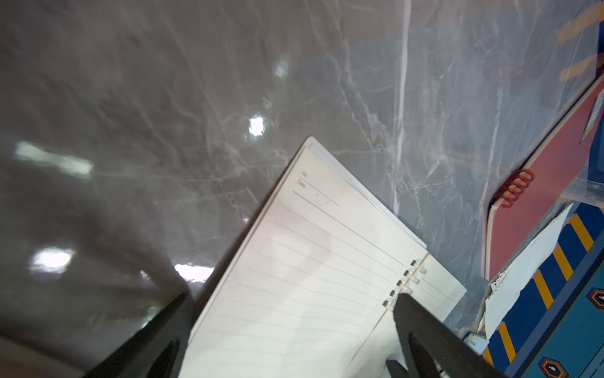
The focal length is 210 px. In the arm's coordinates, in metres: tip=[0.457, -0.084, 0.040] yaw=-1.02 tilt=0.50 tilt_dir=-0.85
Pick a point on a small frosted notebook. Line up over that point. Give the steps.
Small frosted notebook: at (328, 259)
Going straight down, the gripper lands at: (275, 271)
Offset right in the image ≈ 0.035 m
Offset up in the image ≈ -0.006 m (measured parallel to the ground, though from here the point appears above the landing spot)
Image right, in the arm's axes = (cos(yaw), sin(yaw)) = (cos(-1.02), sin(-1.02)) = (0.523, -0.852)
Image up, in the arm's axes = (-sin(yaw), cos(yaw)) = (0.852, 0.523)
Move = offset right × image right + offset up × image up = 0.035 × (0.523, -0.852) + (-0.006) × (0.852, 0.523) = (0.013, -0.033) m
Target = tip + move = (0.457, -0.084) + (0.013, -0.033) = (0.470, -0.117) m
Length of the move = √(0.013² + (-0.033)²) = 0.035 m
Lined up before the move (within 0.02 m)? 0.035 ≥ 0.02, so no
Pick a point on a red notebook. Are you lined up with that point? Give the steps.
Red notebook: at (533, 202)
Going straight down, the gripper lands at: (275, 271)
Offset right in the image ≈ 0.387 m
Offset up in the image ≈ -0.049 m (measured parallel to the ground, though from here the point appears above the landing spot)
Image right, in the arm's axes = (cos(yaw), sin(yaw)) = (cos(-1.02), sin(-1.02)) = (0.523, -0.852)
Image up, in the arm's axes = (-sin(yaw), cos(yaw)) = (0.852, 0.523)
Move = offset right × image right + offset up × image up = 0.387 × (0.523, -0.852) + (-0.049) × (0.852, 0.523) = (0.161, -0.355) m
Target = tip + move = (0.457, -0.084) + (0.161, -0.355) = (0.618, -0.439) m
Length of the move = √(0.161² + (-0.355)²) = 0.390 m
Lined up (within 0.02 m)? 0.390 ≥ 0.02, so no
